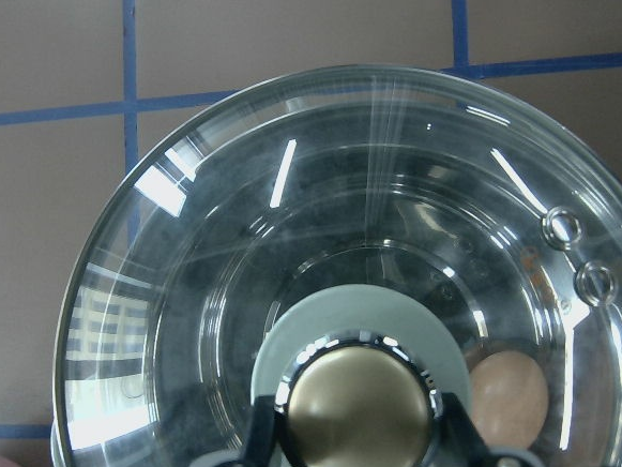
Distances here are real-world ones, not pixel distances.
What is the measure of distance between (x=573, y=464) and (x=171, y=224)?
0.701 feet

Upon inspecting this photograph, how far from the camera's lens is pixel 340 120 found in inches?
9.06

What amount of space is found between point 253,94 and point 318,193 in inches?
2.43

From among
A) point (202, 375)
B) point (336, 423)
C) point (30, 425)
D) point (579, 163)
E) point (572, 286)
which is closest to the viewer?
point (336, 423)

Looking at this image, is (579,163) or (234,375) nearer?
(579,163)

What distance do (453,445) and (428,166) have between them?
14.3cm

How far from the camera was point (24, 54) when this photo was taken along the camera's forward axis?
391 mm

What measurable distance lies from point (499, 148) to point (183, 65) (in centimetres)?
25.1

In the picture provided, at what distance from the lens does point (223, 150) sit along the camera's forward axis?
230mm

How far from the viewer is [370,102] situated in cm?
22.4

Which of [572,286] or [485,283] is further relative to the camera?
[485,283]

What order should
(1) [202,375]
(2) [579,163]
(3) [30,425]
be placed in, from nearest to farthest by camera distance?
(2) [579,163] < (1) [202,375] < (3) [30,425]

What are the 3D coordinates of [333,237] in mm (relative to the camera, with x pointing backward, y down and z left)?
(-275, 2, -13)

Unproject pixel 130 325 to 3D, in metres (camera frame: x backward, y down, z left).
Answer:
(-0.232, 0.043, 0.084)

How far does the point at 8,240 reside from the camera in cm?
38.0

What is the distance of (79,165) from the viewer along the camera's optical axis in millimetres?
377

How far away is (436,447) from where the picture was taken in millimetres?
142

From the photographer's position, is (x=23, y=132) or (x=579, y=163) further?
(x=23, y=132)

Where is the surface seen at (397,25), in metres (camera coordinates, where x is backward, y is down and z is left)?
(-0.349, -0.147, -0.061)

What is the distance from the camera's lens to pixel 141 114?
37.2 centimetres

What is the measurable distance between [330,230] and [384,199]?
0.116 feet

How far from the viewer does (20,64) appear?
391 millimetres

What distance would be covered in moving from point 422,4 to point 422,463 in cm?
31.1
